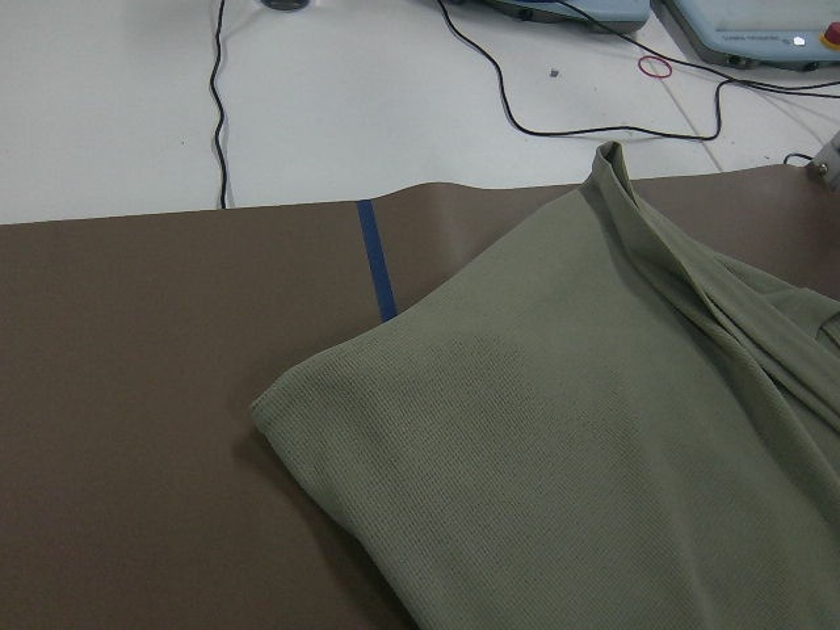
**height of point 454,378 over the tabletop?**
Relative to the tabletop, the height of point 454,378 is 0.0cm.

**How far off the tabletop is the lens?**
The camera is 30.7cm above the tabletop.

